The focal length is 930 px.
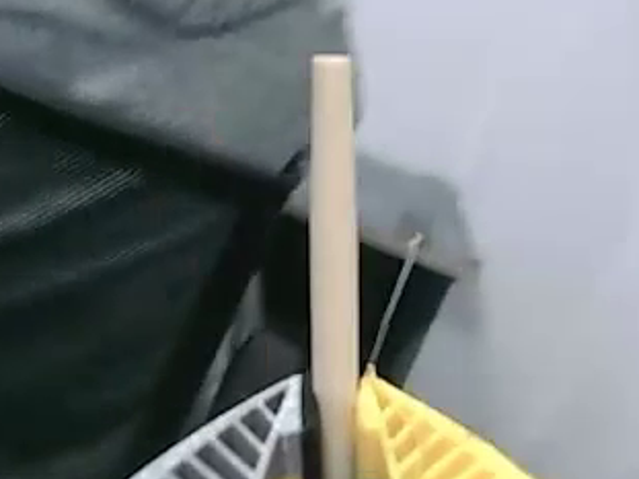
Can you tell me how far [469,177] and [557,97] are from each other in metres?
0.245

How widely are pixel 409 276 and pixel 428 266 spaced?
0.037m

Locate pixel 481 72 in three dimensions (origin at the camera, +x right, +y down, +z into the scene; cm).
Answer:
(31.3, -32.1, 178.1)

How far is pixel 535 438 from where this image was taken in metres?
1.626

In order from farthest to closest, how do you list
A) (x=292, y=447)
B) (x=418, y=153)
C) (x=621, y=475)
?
(x=418, y=153), (x=621, y=475), (x=292, y=447)

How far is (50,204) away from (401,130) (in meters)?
1.126

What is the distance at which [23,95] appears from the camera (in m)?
0.693

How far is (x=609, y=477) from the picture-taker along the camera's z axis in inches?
55.08

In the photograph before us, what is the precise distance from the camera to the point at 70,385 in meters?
0.781

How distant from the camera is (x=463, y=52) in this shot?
1.739 meters

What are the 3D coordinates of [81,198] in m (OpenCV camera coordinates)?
(-0.181, -0.031, 0.722)

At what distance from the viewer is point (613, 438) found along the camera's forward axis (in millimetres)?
1417

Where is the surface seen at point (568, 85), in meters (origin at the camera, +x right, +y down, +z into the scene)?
(0.472, -0.293, 1.747)

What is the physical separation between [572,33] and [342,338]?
5.700 ft

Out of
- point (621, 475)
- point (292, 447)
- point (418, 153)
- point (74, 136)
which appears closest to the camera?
point (292, 447)

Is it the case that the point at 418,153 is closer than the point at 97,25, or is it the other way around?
the point at 97,25

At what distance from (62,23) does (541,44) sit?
1.270 meters

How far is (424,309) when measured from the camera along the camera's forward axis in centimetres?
165.7

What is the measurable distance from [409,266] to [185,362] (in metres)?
0.815

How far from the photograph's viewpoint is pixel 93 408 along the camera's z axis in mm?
794

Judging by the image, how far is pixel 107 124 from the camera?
0.705 m

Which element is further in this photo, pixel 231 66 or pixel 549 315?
pixel 549 315
